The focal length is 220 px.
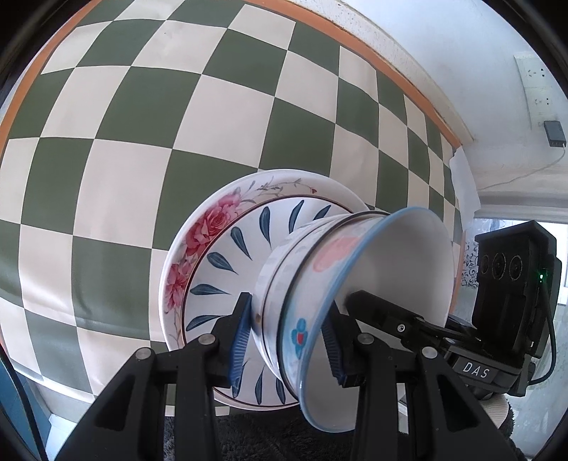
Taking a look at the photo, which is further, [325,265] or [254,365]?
[254,365]

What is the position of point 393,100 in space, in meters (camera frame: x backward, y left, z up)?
(-0.258, -0.163, 0.219)

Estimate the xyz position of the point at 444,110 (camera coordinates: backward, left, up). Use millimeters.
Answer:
(-331, -354, 294)

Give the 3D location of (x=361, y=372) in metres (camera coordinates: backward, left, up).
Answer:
(-0.064, -0.026, -0.046)

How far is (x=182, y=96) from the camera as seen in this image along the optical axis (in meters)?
0.138

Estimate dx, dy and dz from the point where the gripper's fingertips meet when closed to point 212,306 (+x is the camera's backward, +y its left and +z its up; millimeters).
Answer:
(-9, 52, -10)

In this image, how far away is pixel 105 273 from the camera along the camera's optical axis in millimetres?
124

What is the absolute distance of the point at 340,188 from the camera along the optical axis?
16.8 centimetres

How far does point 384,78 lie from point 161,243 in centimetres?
37.4

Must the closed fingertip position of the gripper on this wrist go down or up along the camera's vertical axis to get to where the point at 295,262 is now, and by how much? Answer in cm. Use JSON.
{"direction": "up", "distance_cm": 2.5}

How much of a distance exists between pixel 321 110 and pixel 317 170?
0.071m

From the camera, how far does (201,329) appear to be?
133mm

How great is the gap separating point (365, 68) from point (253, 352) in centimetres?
37.7

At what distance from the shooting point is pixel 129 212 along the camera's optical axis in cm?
13.2

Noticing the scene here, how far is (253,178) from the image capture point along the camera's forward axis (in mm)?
134

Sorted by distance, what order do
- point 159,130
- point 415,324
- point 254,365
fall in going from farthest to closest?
point 254,365 → point 159,130 → point 415,324

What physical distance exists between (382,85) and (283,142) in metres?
0.215

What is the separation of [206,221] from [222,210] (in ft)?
0.039

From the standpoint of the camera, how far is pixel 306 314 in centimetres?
7.7

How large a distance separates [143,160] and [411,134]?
1.193 feet

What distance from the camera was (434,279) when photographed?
0.401ft

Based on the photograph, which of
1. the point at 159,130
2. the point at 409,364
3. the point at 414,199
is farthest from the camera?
the point at 414,199

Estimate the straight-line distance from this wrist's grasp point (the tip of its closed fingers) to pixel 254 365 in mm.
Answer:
79

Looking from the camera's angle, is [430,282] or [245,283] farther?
[245,283]

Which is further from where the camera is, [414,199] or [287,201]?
[414,199]

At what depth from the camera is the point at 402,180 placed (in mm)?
270

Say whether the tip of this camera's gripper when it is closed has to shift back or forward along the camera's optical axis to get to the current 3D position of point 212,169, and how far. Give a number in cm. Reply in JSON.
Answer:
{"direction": "forward", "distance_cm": 2.9}
